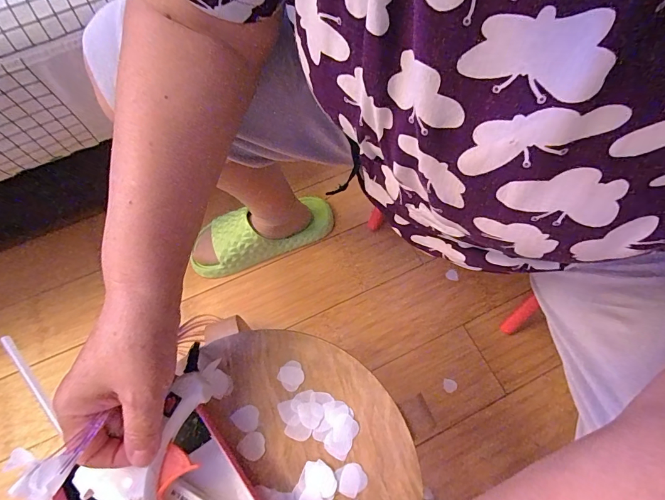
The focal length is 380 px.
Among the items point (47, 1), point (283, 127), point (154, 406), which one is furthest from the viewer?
point (47, 1)

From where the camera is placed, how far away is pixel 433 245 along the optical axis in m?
0.360

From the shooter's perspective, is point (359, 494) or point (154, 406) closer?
point (154, 406)

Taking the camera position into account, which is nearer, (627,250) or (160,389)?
(627,250)

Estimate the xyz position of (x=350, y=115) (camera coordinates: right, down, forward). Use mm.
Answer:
(11, -85, 240)

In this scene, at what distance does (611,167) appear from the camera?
0.157 m

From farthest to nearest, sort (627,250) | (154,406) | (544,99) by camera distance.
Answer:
(154,406)
(627,250)
(544,99)

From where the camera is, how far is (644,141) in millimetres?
143

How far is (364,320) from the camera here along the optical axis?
66.5cm

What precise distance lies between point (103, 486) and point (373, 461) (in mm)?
196

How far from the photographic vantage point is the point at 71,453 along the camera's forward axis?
219mm

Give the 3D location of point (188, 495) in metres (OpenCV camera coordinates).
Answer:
(-0.106, 0.181, 0.281)

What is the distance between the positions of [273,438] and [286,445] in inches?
0.48

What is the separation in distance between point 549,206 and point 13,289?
862 mm

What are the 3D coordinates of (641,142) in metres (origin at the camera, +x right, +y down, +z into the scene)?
(0.117, -0.041, 0.144)

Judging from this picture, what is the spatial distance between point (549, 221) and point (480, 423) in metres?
0.508

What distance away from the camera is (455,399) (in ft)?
2.001

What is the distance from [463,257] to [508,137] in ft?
0.611

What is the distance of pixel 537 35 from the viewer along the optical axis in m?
0.149

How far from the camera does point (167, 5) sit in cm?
24.5

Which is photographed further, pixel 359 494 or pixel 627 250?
pixel 359 494

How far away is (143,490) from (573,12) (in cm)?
35.1

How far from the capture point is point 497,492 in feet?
0.666
